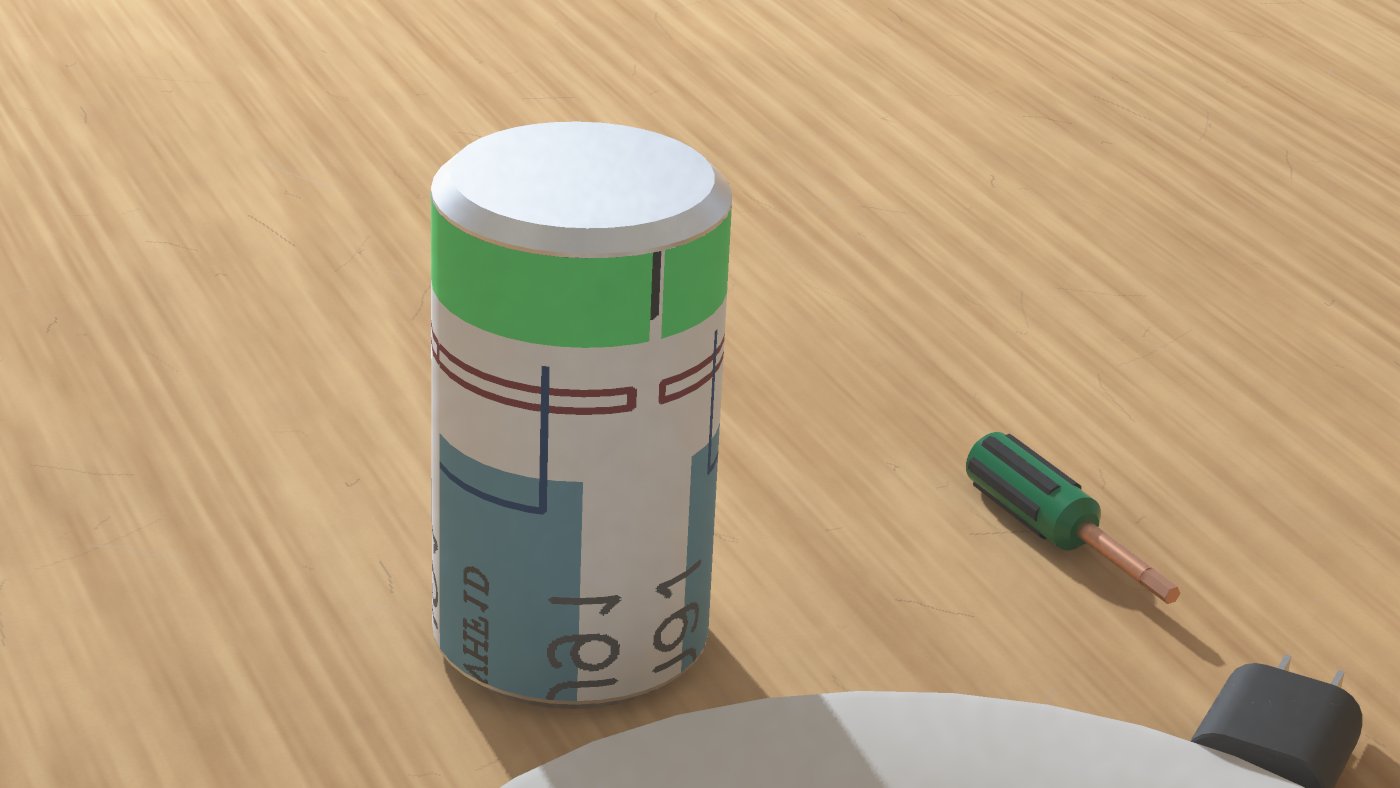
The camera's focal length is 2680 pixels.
The distance separating the surface at (367, 612) and the screwdriver seen at (1052, 505) is roughly 17.6 centimeters.
The distance separating the can seen at (575, 409) and the plug seen at (1284, 723) is roughly 17.2 centimeters.
The distance separating the surface at (433, 315) and the surface at (504, 598) is roughly 6.6 centimeters.
The distance separating the surface at (949, 770) and the surface at (689, 367) is roughly 10.5 centimeters.
The distance separating the surface at (634, 451) and the surface at (506, 8) is roughly 47.2 centimeters.
From the camera's viewpoint, the closer of the plug seen at (1284, 723) and the screwdriver seen at (1052, 505) is the plug.
The surface at (949, 770) is at a depth of 58.5 centimeters.
In camera coordinates, the surface at (634, 451) has a depth of 58.5 centimeters.
